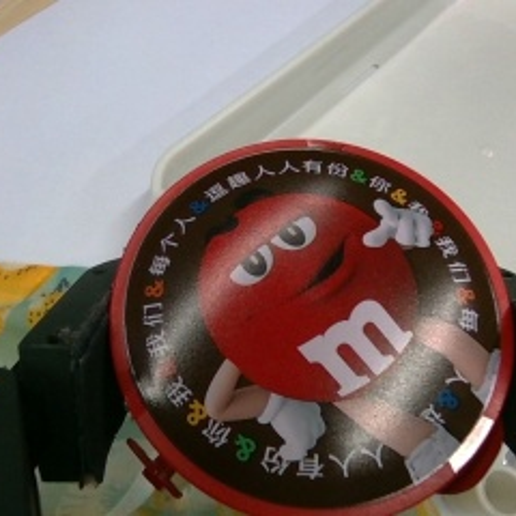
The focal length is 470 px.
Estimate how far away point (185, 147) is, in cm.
21.9
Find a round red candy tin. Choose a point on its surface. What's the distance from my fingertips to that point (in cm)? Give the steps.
Where the fingertips would meet: at (293, 289), depth ≈ 11.4 cm
Round red candy tin: at (312, 334), depth ≈ 7.5 cm
Forward = object depth - fingertip depth = 7.5 - 11.4 = -3.9 cm
Right of the fingertips ≈ 0.0 cm
Down from the fingertips ≈ 0.5 cm
Distance = sqrt(forward^2 + right^2 + down^2) = sqrt((-3.9)^2 + 0.0^2 + 0.5^2) = 3.9 cm
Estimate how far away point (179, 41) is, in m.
0.32
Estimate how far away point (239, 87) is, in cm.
29.1
